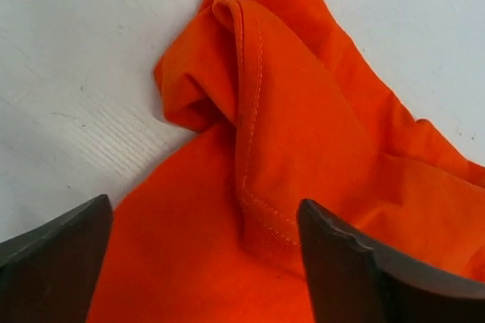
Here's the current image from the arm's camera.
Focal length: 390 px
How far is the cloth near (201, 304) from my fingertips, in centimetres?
Roughly 6.2 centimetres.
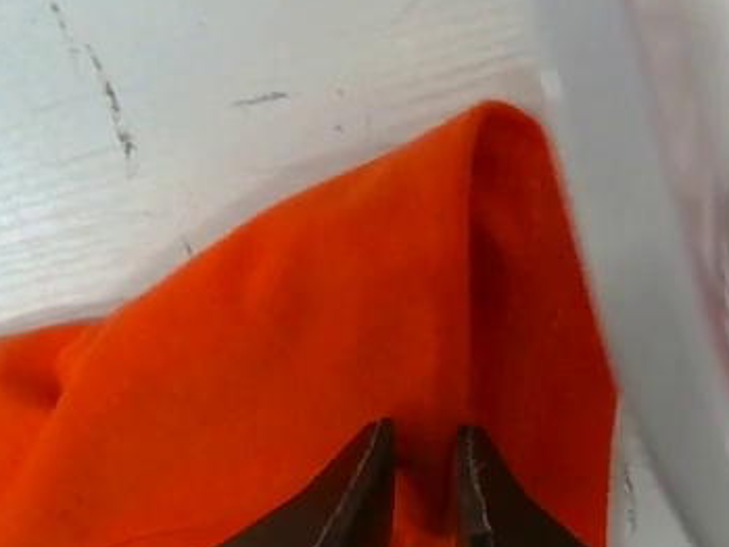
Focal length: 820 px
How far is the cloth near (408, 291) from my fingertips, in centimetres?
Roughly 2.9 centimetres.
